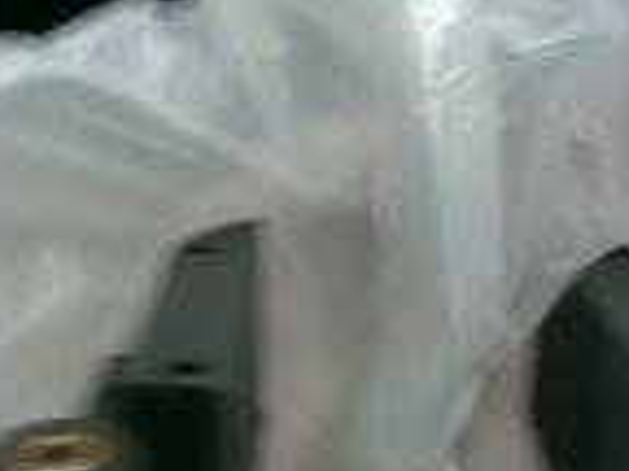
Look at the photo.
Q: distance camera the point at (141,150)
A: About 15.2 cm
Q: distance camera the point at (172,412)
A: About 7.9 cm
Q: distance camera the point at (89,115)
A: About 15.6 cm
Q: distance camera the point at (535,6)
A: About 12.0 cm
Q: distance camera the point at (238,464)
A: About 8.1 cm
